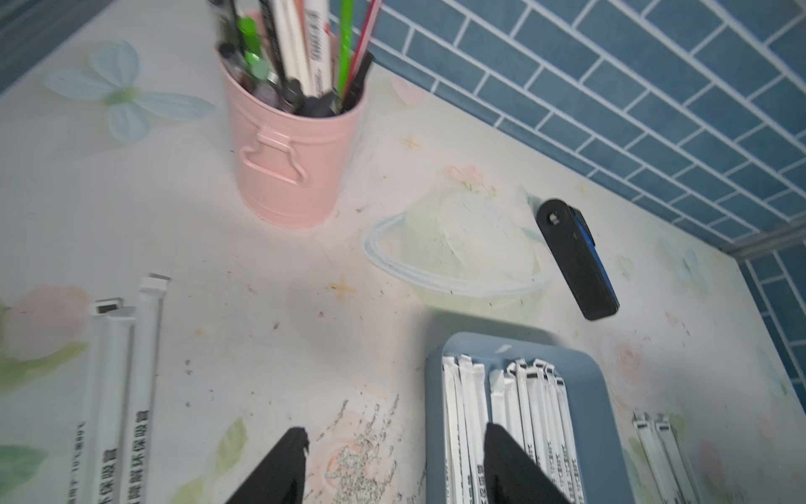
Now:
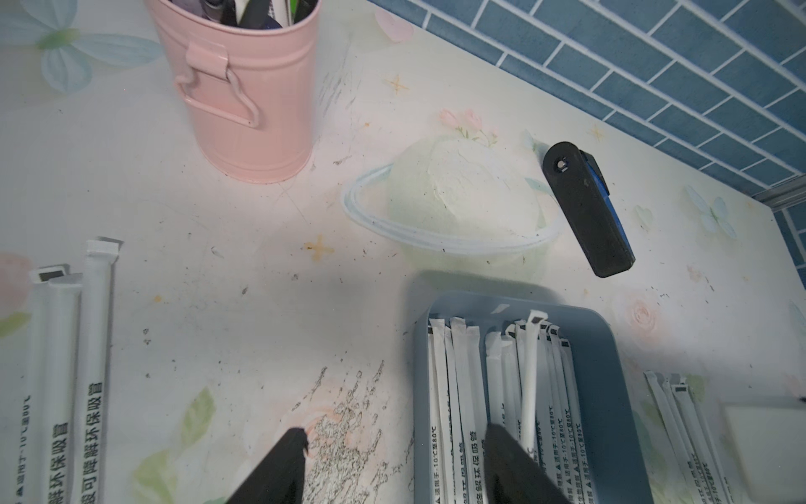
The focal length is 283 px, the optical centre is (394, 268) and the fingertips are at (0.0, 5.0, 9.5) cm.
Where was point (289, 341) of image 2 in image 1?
[315, 374]
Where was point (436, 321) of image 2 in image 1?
[446, 358]
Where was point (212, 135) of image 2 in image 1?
[257, 187]
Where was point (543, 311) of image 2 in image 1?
[541, 352]
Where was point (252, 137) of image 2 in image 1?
[296, 192]
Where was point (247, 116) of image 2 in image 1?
[297, 178]
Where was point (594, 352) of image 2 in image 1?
[586, 391]
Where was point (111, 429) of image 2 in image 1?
[154, 455]
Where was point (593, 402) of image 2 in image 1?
[586, 438]
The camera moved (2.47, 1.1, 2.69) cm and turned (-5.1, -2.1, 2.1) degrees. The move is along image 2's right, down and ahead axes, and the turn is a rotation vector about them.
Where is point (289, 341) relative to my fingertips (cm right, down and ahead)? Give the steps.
Same point in image 1: (315, 374)
Lens distortion: small
With the camera's turn undone = (315, 374) rotated by (5.1, 2.1, -2.1) degrees = (331, 348)
Parallax in x = 331 - 289 = 42 px
Pixels from centre = 331 - 394 = -63 px
Depth = (focal length * move right - pixels from centre * move ahead) / parallax = (283 * 2.47 - (-63) * 2.69) / 42 = (699.01 - (-169.47)) / 42 = 868.48 / 42 = 20.7 cm
Right of the camera ≈ -7.6 cm
Down from the camera ≈ 4.9 cm
Offset = (right, down, depth) - fingertips = (-7.6, 4.9, 20.7) - (0.0, 5.0, 9.5) = (-7.6, -0.1, 11.2) cm
If I closed now, would that point be between the fingertips? no
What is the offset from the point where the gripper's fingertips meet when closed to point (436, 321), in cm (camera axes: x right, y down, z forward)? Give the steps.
Same point in image 1: (446, 358)
Lens distortion: small
With the camera's turn undone = (446, 358) rotated by (5.1, 2.1, -2.1) degrees = (458, 329)
Parallax in x = 458 - 436 = 22 px
Pixels from centre = 458 - 394 = 64 px
Depth = (focal length * move right - pixels from centre * move ahead) / parallax = (283 * 2.47 - 64 * 2.69) / 22 = (699.01 - 172.16) / 22 = 526.85 / 22 = 23.9 cm
Right of the camera ≈ 3.6 cm
Down from the camera ≈ 4.1 cm
Offset = (right, down, depth) - fingertips = (3.6, 4.1, 23.9) - (0.0, 5.0, 9.5) = (3.6, -0.9, 14.4) cm
If I closed now, would that point be between the fingertips? no
